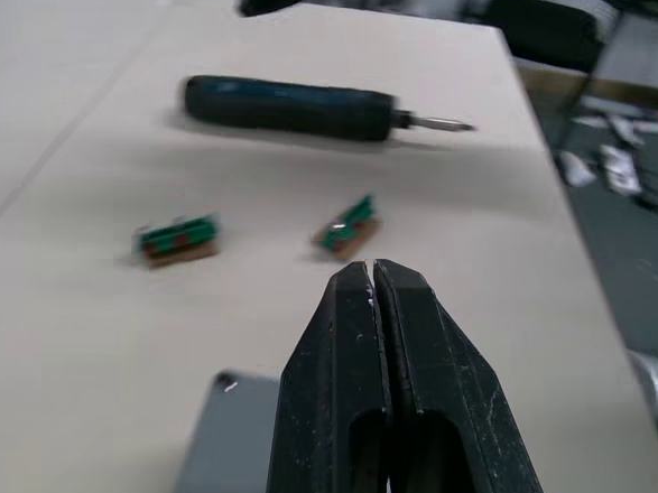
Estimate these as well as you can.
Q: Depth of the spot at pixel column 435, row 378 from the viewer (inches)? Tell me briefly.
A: It's 2.4 inches away.
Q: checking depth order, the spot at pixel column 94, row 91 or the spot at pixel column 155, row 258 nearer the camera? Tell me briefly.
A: the spot at pixel column 155, row 258
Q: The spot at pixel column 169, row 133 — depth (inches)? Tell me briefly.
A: 13.9 inches, roughly.
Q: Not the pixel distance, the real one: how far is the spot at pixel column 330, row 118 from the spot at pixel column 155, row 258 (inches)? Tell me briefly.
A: Estimated: 6.7 inches.
